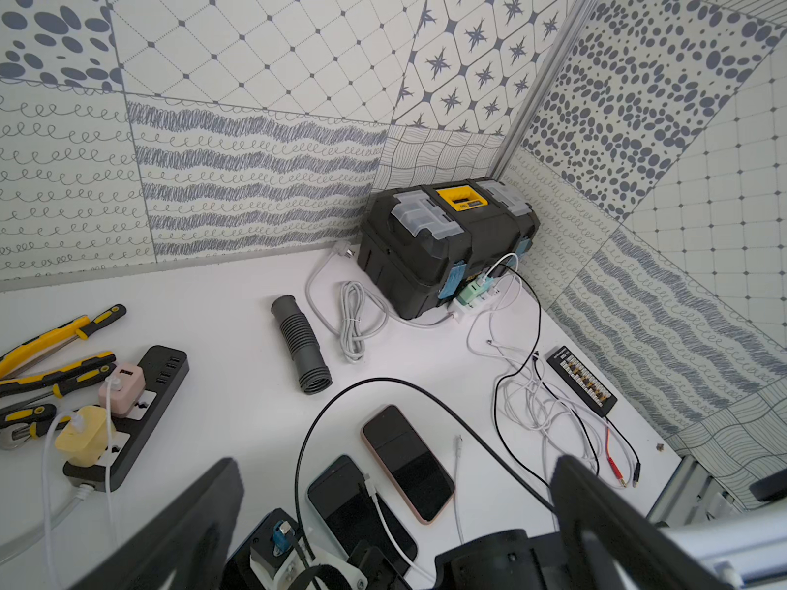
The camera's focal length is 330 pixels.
What's the planar correction from the current tool axis to the phone located at (x=339, y=511) in inches? Slide 2.8 in left and 13.0 in down.
how far till the fingertips are even with the power strip located at (x=146, y=403)
Answer in inches. I'd say 9.4 in.
how much to nudge the hand left or right for the power strip located at (x=146, y=403)
Answer in inches. Maybe 12.0 in left.
How far does the TCP still need to travel forward to reach the level of the phone located at (x=339, y=511) in inches? Approx. 7.4 in.
